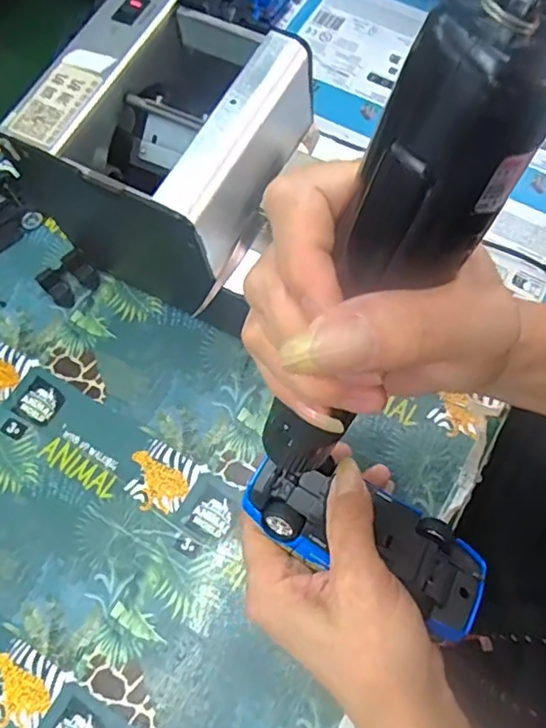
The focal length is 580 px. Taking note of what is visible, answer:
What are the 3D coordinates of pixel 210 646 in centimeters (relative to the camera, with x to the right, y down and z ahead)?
(-3.7, 16.6, 34.3)

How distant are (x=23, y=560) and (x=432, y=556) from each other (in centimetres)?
24.9

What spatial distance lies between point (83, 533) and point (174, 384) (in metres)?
0.11

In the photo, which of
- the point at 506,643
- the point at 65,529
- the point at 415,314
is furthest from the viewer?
the point at 506,643

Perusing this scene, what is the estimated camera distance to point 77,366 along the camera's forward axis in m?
0.41

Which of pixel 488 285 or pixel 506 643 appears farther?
pixel 506 643

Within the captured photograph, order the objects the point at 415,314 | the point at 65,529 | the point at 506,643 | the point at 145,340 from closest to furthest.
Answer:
the point at 415,314
the point at 65,529
the point at 145,340
the point at 506,643

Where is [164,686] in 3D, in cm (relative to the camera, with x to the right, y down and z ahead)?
(-6.2, 18.6, 33.8)

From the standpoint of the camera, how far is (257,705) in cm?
33.3

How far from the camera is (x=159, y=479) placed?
0.38 m

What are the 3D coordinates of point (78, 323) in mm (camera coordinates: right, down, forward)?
(-141, -29, 420)

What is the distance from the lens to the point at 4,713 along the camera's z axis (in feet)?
1.11

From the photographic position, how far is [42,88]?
303 millimetres

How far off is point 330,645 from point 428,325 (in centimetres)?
16.9

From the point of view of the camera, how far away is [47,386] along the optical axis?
406mm

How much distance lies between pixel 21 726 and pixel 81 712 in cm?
3.5

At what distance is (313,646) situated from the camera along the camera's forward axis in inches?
10.31

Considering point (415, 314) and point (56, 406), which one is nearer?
point (415, 314)

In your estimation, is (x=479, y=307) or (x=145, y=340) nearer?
(x=479, y=307)

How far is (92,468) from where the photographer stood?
1.257ft

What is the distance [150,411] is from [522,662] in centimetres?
35.6

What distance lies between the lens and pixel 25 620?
35.5 centimetres

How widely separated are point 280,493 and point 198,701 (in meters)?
0.14
